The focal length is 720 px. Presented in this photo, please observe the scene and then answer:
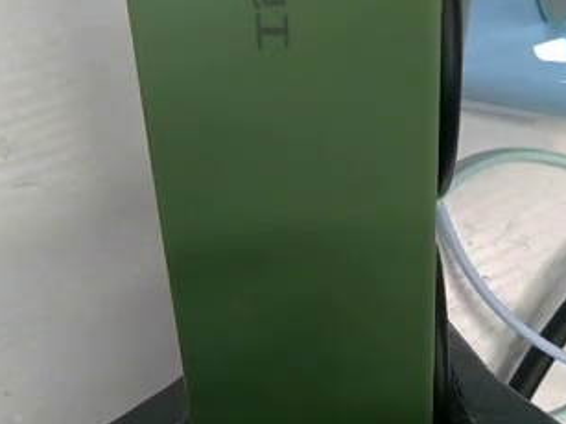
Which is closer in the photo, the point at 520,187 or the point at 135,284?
the point at 135,284

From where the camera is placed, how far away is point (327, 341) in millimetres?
77

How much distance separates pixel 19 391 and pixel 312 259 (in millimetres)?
105

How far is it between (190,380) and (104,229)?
8.7 cm

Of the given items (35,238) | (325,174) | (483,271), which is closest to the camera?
(325,174)

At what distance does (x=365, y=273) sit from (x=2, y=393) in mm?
109

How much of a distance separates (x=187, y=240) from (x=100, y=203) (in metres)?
0.093

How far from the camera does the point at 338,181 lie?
0.228 ft

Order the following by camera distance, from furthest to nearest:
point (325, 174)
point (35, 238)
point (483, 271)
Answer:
point (483, 271), point (35, 238), point (325, 174)

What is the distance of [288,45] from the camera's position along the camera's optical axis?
64 mm

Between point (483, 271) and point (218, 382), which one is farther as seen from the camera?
point (483, 271)

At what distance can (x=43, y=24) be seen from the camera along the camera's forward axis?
0.520 feet

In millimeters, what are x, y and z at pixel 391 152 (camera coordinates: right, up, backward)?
(10, 6, -68)

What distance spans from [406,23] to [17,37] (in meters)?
0.116

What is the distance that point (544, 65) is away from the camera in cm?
15.8

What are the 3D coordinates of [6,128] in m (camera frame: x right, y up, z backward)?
(-0.056, 0.017, -0.156)

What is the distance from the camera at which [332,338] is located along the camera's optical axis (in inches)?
3.04

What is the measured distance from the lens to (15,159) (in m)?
0.157

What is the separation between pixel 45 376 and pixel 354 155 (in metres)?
0.112

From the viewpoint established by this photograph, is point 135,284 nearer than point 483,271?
Yes

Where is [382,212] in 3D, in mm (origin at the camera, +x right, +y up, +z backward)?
(10, 0, -71)

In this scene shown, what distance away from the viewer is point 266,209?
71 mm

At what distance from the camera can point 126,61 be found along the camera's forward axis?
0.534 feet
